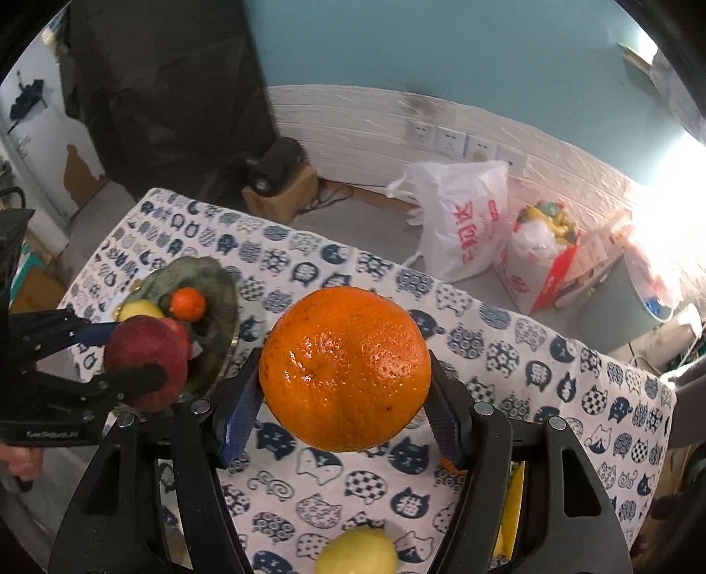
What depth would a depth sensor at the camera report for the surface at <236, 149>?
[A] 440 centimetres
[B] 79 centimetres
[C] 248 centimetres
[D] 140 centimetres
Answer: B
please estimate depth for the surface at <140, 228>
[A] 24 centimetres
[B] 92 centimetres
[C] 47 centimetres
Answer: C
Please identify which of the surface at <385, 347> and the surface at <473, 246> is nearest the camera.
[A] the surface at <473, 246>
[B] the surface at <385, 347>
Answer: B
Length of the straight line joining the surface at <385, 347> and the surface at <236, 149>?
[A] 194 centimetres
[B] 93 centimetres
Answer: B
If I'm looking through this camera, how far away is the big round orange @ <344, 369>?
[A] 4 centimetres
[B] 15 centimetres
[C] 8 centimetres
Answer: C
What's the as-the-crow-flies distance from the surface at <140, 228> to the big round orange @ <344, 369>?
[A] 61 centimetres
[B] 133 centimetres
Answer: A
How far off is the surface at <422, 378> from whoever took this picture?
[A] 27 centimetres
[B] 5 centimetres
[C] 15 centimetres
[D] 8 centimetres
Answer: D
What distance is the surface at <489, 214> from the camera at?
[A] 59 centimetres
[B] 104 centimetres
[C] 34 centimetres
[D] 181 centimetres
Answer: A
